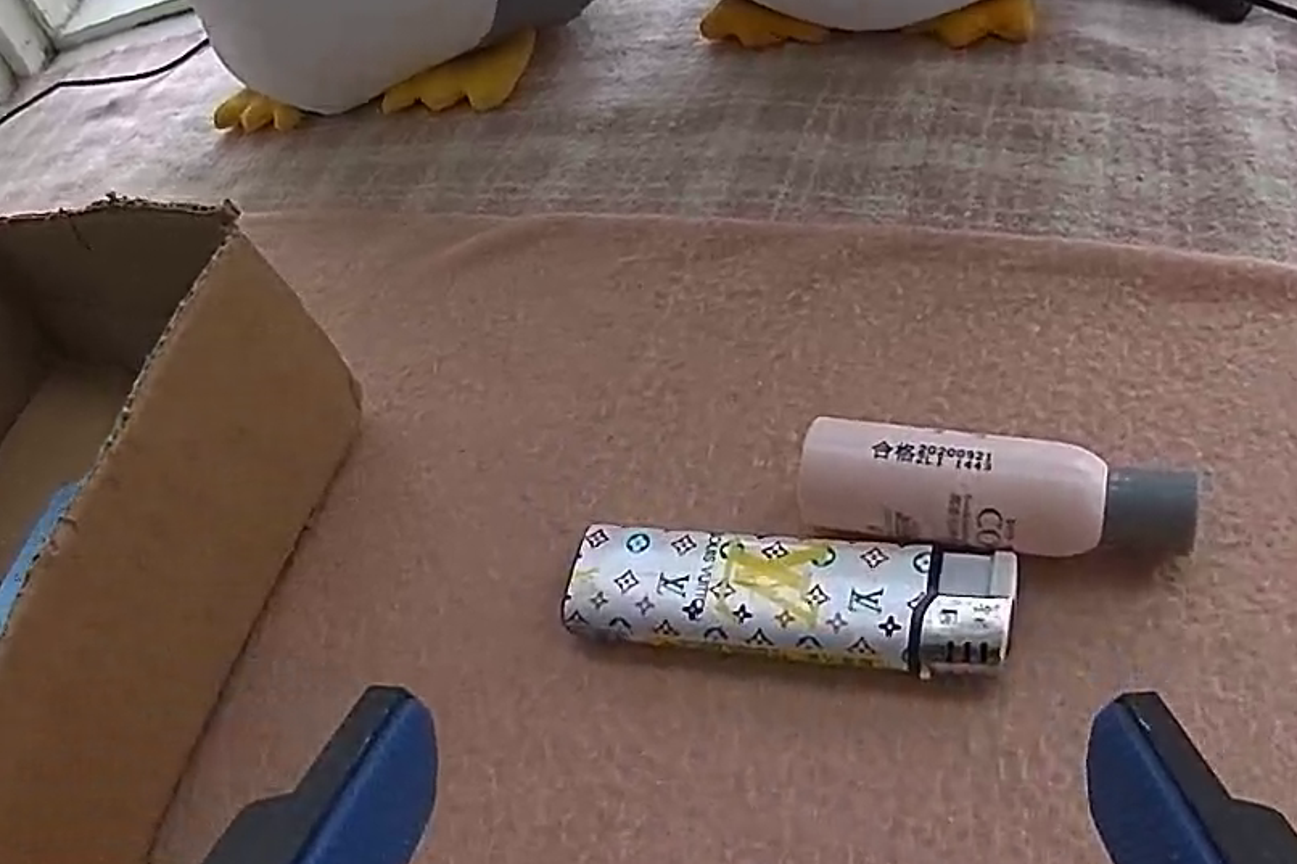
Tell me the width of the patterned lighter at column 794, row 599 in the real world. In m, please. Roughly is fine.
Side to side, the width of the patterned lighter at column 794, row 599 is about 0.02 m.

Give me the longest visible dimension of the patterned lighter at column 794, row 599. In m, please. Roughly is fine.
Lengthwise, the patterned lighter at column 794, row 599 comes in at around 0.08 m.

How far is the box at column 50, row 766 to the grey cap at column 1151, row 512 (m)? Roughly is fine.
As the crow flies, the box at column 50, row 766 to the grey cap at column 1151, row 512 is 0.21 m.

